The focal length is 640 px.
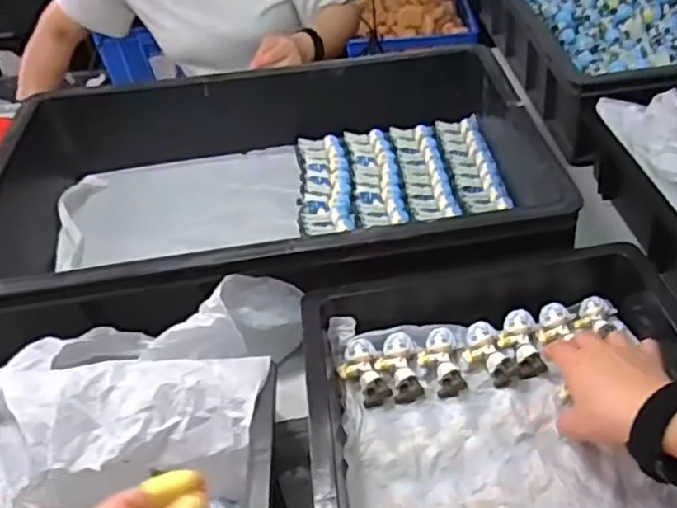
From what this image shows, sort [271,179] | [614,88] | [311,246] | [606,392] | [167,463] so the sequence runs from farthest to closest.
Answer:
[271,179] → [614,88] → [311,246] → [167,463] → [606,392]

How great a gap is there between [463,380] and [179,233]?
417mm

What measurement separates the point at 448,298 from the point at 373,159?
31.0 centimetres

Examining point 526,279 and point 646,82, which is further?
point 646,82

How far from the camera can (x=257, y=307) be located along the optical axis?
1.940 feet

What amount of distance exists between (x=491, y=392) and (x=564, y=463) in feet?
0.30

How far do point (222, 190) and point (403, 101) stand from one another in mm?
262

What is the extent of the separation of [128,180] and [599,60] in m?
0.65

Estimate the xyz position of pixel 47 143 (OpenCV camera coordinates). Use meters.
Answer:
(-0.334, -0.124, 0.859)

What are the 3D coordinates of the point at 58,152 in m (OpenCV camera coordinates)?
(-0.330, -0.117, 0.881)

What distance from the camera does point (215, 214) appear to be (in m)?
0.83

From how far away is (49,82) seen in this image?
1.40 metres

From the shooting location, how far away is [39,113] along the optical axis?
835mm

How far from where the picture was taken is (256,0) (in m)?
1.22

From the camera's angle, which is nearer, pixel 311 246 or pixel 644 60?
pixel 311 246

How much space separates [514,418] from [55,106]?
2.126 ft

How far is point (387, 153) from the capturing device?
85.4cm

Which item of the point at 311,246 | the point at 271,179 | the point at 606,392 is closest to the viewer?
the point at 606,392

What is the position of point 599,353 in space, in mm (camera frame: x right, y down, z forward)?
(184, 70, 428)

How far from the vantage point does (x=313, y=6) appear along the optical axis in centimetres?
122.7

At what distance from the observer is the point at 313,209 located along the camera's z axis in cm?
78.9

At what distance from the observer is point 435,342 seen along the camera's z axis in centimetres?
55.3

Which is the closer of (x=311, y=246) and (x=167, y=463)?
(x=167, y=463)
